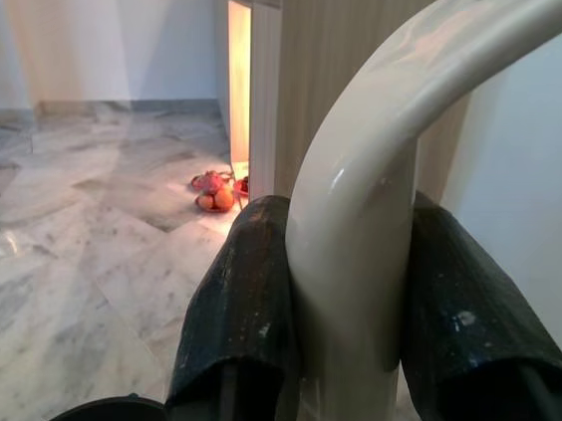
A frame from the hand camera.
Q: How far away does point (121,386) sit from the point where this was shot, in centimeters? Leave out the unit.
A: 92
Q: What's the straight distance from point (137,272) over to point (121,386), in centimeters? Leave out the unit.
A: 41
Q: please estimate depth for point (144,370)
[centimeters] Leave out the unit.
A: 96
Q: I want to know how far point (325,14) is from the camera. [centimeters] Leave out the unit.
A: 81
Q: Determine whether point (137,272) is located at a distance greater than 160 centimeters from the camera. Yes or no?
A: no
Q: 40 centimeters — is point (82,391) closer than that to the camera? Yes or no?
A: no
